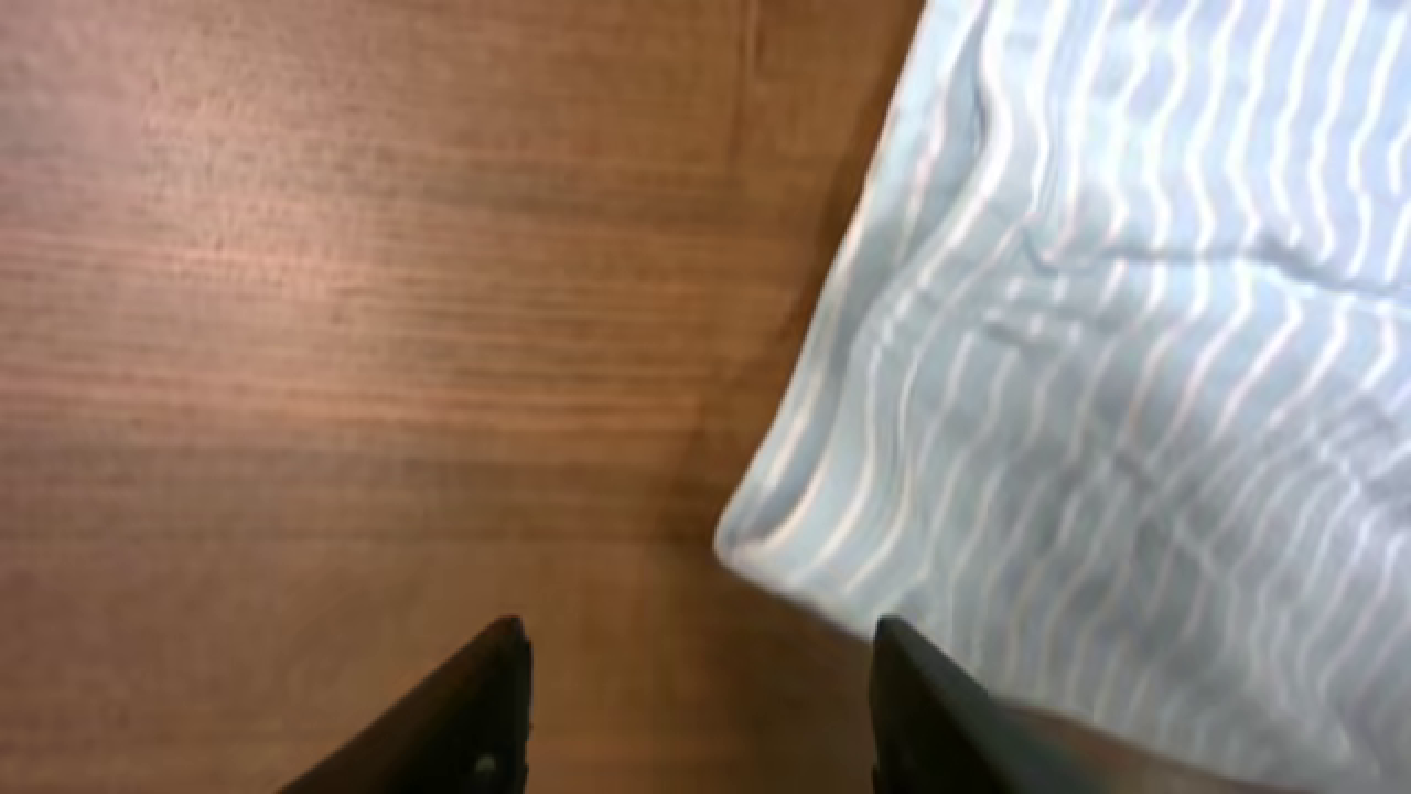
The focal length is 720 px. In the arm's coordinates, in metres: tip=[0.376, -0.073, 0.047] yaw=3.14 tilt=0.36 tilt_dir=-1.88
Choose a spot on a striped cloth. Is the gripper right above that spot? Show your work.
Striped cloth: at (1081, 470)
Going straight down, the gripper lands at: (670, 524)
Error right in the picture ≈ 0.095 m
Error up in the picture ≈ 0.010 m
Picture right, in the arm's axes = (cos(yaw), sin(yaw)) = (cos(3.14), sin(3.14)) = (-1.000, 0.002)
Picture up, in the arm's axes = (-sin(yaw), cos(yaw)) = (-0.002, -1.000)
Move = error right × picture right + error up × picture up = 0.095 × (-1.000, 0.002) + 0.010 × (-0.002, -1.000) = (-0.095, -0.010) m
New position = tip + move = (0.376, -0.073) + (-0.095, -0.010) = (0.281, -0.083) m
Distance to move = √((-0.095)² + (-0.010)²) = 0.096 m
Lined up (within 0.02 m)? 0.096 ≥ 0.02, so no
